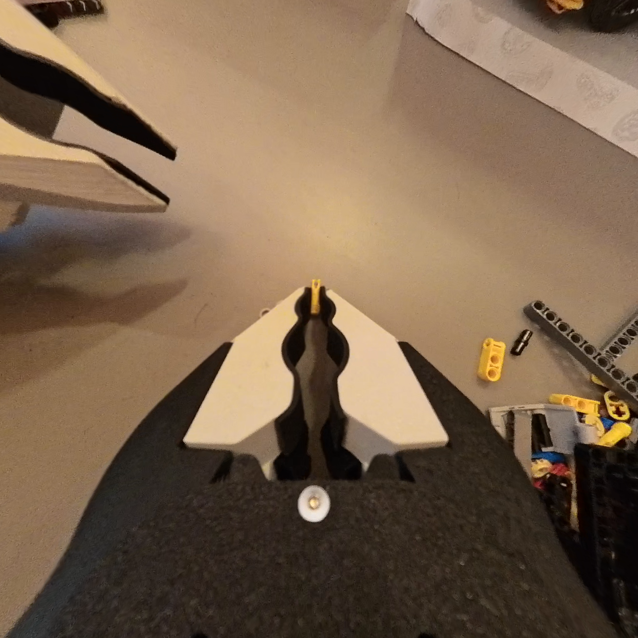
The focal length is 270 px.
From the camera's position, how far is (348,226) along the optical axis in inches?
6.44

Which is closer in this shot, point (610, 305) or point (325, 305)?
point (325, 305)

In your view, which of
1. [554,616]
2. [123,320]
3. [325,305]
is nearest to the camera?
[554,616]

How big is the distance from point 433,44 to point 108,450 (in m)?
0.328

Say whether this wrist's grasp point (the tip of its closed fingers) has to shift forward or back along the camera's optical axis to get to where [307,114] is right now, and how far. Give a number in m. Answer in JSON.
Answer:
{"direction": "forward", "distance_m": 0.024}

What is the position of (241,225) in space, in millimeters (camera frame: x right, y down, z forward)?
(-46, -55, 159)

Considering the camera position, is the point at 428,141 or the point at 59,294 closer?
the point at 59,294

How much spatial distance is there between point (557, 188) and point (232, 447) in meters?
0.242

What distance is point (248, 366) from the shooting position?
0.281ft

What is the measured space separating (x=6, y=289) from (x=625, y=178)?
38.6 centimetres

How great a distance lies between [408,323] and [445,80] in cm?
17.7

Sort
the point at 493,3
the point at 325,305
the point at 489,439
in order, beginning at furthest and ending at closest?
the point at 493,3, the point at 325,305, the point at 489,439

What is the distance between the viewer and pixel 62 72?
0.093 m

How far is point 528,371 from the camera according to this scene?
153 millimetres

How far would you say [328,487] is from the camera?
0.052 meters

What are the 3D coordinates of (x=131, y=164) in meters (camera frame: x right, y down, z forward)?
(-0.113, -0.093, 0.162)

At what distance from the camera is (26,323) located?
14.1cm

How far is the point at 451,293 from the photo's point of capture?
160 millimetres

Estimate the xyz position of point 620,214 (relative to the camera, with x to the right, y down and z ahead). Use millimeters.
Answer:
(199, -69, 177)

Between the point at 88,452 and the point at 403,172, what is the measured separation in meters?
0.235

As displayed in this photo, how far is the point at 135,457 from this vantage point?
61mm

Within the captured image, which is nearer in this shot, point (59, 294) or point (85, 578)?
point (85, 578)

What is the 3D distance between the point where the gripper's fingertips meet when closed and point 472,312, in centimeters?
9.2

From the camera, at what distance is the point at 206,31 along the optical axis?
7.20 inches

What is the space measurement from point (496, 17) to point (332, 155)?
0.440 feet

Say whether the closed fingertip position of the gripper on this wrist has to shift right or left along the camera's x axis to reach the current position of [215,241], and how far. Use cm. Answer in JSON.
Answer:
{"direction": "left", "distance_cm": 6.0}

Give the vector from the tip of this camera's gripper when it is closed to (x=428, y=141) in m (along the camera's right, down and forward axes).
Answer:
(0.074, -0.103, 0.026)
